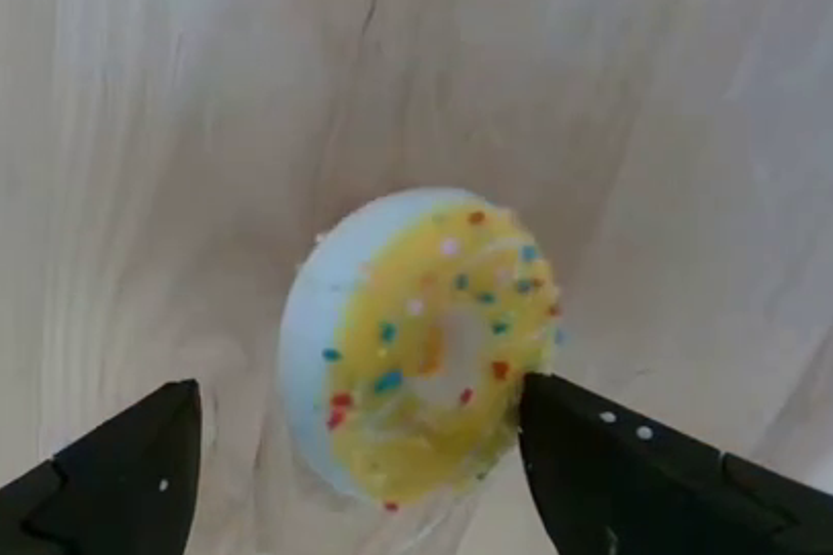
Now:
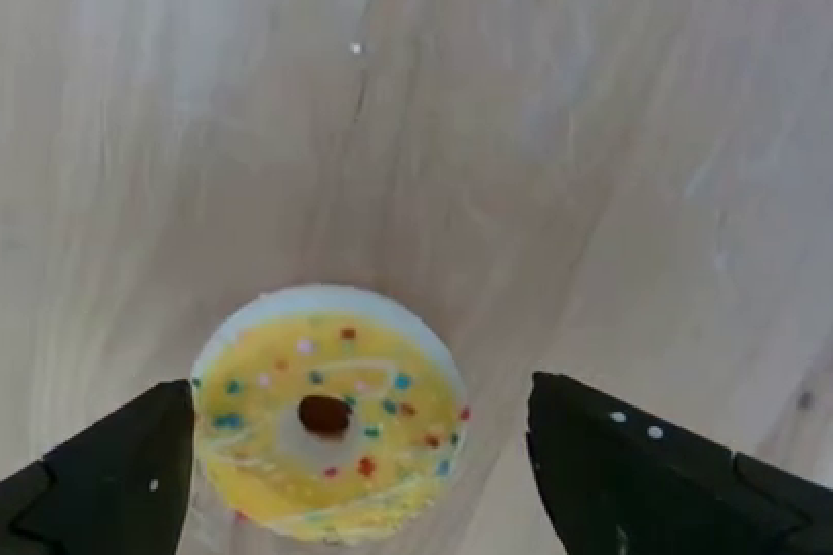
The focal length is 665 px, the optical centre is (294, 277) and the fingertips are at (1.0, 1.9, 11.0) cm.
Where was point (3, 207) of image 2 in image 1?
[0, 152]
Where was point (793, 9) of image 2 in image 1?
out of view
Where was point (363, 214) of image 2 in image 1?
[378, 132]
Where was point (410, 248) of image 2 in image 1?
[428, 168]
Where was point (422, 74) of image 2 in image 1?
out of view
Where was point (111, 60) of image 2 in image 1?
out of view
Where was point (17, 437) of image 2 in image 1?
[30, 400]
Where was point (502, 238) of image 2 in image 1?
[527, 154]
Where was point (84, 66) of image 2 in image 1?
out of view
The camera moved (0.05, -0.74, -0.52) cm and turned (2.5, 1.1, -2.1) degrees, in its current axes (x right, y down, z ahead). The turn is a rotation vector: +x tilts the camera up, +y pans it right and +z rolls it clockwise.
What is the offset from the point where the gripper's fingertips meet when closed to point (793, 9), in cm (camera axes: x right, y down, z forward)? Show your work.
Same point in image 1: out of view, so can't triangulate
Depth ≈ 10.0 cm
Right of the camera = (x − centre x) × depth / focal length = (793 − 294) × 10.0 / 665 = 7.5 cm
Down from the camera = (y − centre y) × depth / focal length = (9 − 277) × 10.0 / 665 = -4.0 cm
From the fingertips = (right, down, depth) − fingertips = (7.5, -4.0, 10.0) − (1.0, 1.9, 11.0) = (6.5, -5.9, -1.0) cm
If I closed now, would that point be between the fingertips? no
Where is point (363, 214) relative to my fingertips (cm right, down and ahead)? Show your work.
Same point in image 1: (378, 132)
Lens distortion: small
Without the rotation = (378, 132) rotated by (-2.5, -1.1, 2.1) degrees = (369, 165)
Parallax in y = 165 − 214 = -49 px
Pixels from centre = 165 − 277 = -112 px
Depth = (focal length × move down − pixels from centre × move ahead) / parallax = (665 × (-0.74) − (-112) × (-0.52)) / (-49) = (-492.1 − 58.24) / (-49) = -550.34 / (-49) = 11.2 cm
Right of the camera = (x − centre x) × depth / focal length = (363 − 294) × 11.2 / 665 = 1.2 cm
Down from the camera = (y − centre y) × depth / focal length = (214 − 277) × 11.2 / 665 = -1.1 cm
From the fingertips = (right, down, depth) − fingertips = (1.2, -1.1, 11.2) − (1.0, 1.9, 11.0) = (0.2, -3.0, 0.2) cm
If I closed now, would that point be between the fingertips? no
